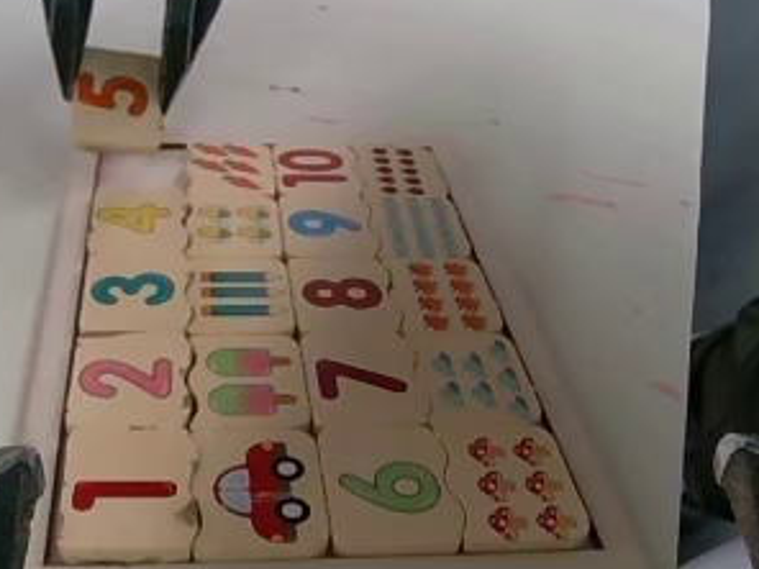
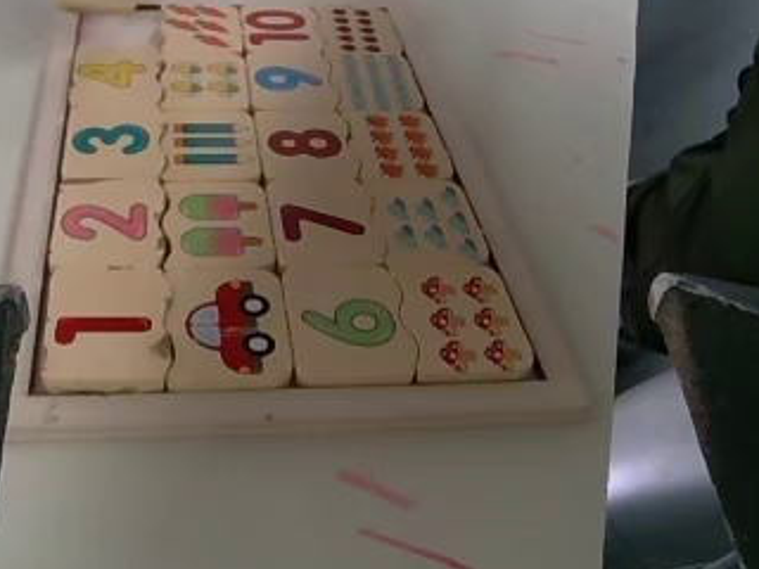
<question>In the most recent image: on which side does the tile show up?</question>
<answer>left</answer>
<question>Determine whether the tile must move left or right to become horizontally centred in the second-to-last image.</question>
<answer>right</answer>
